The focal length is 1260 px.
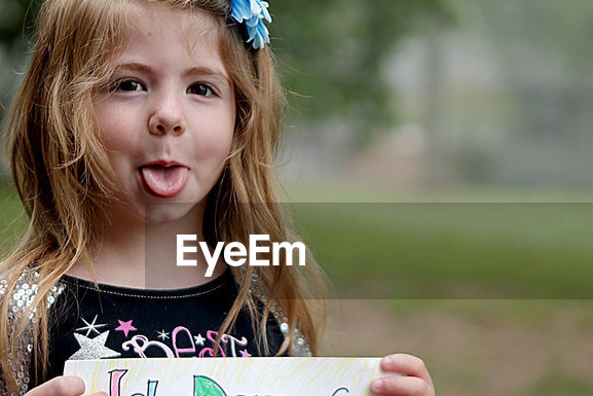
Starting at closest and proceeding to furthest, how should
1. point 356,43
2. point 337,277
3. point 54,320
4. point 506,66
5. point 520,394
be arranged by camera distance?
point 54,320 → point 520,394 → point 337,277 → point 356,43 → point 506,66

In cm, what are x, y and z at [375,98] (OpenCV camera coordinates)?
(119, -149, 1902)

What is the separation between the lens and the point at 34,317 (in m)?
1.56

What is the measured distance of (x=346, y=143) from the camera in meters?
35.3

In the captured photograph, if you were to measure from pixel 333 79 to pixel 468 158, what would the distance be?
16.7 meters

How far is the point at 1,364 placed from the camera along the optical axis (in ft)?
5.11

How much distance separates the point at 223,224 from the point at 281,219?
84mm

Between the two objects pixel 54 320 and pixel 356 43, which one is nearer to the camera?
pixel 54 320

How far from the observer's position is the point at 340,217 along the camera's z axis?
1435 centimetres

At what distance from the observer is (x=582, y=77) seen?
34.5 metres

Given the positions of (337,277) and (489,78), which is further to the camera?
(489,78)

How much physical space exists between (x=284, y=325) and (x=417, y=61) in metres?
35.2

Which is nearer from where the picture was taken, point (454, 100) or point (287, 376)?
point (287, 376)

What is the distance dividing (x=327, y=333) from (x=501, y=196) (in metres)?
24.6

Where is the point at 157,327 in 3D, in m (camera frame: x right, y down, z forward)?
(-0.18, 0.17, 1.65)

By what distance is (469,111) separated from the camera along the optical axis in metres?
35.5

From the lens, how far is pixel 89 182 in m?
1.63

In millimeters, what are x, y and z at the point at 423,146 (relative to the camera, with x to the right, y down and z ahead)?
(3536, -1422, 35015)

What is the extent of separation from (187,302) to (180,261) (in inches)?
2.4

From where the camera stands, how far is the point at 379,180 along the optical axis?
35521 mm

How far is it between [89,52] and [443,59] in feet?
113

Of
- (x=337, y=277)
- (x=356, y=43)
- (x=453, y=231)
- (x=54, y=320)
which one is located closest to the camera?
(x=54, y=320)

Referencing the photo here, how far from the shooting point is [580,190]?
3226cm
